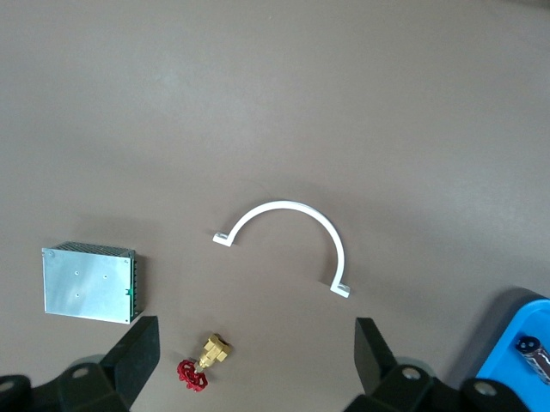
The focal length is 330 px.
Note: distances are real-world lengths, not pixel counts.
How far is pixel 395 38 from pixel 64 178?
49.2cm

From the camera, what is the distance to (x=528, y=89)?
411 mm

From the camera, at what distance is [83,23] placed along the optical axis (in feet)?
1.455

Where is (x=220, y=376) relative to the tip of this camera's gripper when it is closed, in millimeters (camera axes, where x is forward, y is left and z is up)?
(345, 78, -194)

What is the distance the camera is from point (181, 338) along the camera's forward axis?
19.86 inches

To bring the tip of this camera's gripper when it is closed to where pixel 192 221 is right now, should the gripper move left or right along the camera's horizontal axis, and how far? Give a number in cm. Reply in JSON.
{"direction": "left", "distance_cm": 11.0}

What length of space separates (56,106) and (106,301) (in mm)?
285

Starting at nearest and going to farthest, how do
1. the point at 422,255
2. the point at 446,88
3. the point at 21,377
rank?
the point at 21,377 → the point at 446,88 → the point at 422,255

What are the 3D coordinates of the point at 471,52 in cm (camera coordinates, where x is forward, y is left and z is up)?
(41.0, -24.0, 19.5)

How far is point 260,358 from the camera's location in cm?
49.8

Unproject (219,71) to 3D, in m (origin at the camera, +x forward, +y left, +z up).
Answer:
(0.439, 0.077, 0.183)

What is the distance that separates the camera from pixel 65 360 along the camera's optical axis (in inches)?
20.75

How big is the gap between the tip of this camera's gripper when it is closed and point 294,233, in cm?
30.3

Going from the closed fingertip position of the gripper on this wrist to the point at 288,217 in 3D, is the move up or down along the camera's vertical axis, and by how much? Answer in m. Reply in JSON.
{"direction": "up", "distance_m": 0.051}

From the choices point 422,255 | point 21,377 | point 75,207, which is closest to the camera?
point 21,377

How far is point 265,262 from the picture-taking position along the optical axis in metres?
0.474

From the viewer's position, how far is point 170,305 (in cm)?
49.8

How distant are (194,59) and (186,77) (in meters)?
0.026

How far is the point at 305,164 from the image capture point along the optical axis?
0.448 meters

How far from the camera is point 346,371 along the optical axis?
0.489 metres

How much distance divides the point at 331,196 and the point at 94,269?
1.120ft

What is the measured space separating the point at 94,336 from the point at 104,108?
1.141 ft

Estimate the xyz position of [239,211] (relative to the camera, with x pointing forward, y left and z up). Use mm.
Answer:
(466, 54, -3)

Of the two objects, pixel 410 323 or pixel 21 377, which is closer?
pixel 21 377

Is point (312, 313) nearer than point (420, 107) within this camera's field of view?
No

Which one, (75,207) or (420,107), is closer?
(420,107)

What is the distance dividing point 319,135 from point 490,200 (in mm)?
241
